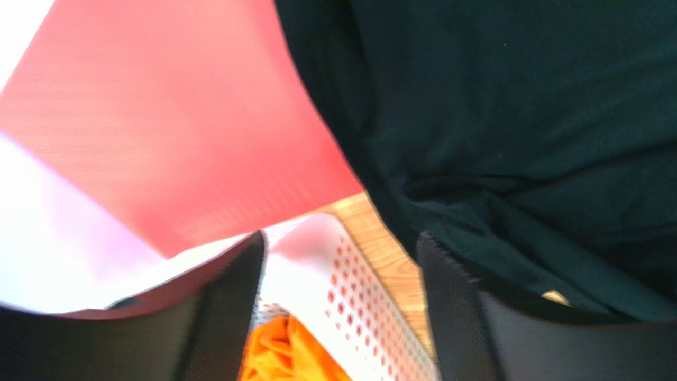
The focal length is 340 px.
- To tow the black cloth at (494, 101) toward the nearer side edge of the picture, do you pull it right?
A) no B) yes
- B
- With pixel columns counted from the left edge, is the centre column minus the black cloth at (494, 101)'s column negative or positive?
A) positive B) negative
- B
